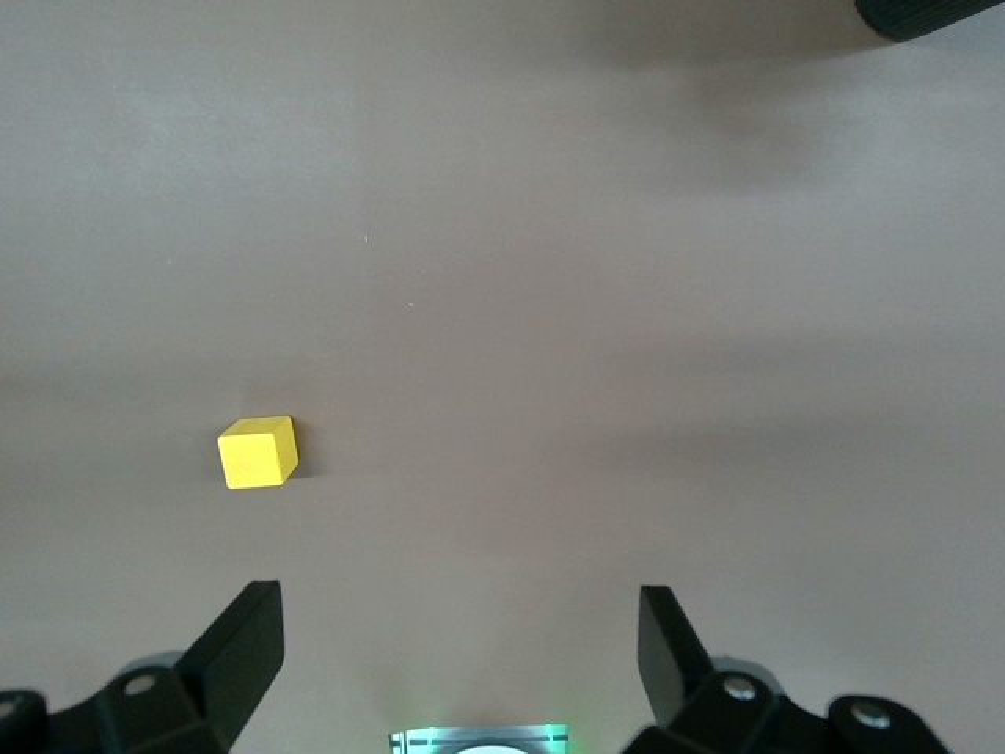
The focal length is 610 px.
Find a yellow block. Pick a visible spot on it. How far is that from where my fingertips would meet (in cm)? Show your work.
Where the fingertips would meet: pixel (466, 600), depth ≈ 16.4 cm
Yellow block: pixel (256, 446), depth ≈ 51.1 cm
Forward = object depth - fingertip depth = 51.1 - 16.4 = 34.7 cm
Right of the fingertips ≈ -20.0 cm
Down from the fingertips ≈ -0.3 cm
Distance = √(forward² + right² + down²) = √(34.7² + (-20.0)² + (-0.3)²) = 40.1 cm
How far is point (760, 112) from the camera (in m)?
0.50
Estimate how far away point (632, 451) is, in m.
0.58
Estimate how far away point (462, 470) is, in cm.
57.7
